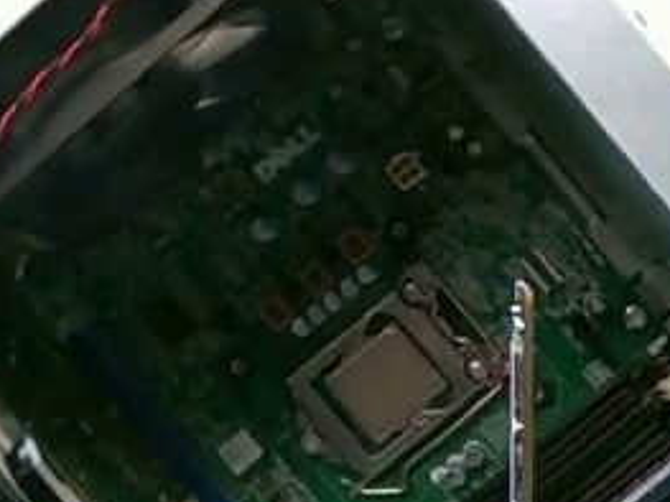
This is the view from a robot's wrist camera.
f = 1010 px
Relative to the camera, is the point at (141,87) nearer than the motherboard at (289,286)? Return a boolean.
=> True
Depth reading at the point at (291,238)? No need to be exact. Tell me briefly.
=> Looks like 36 cm.
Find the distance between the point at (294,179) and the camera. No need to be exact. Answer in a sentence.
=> It's roughly 36 cm from the lens.
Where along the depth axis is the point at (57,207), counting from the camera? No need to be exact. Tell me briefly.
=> Estimated at 28 cm.
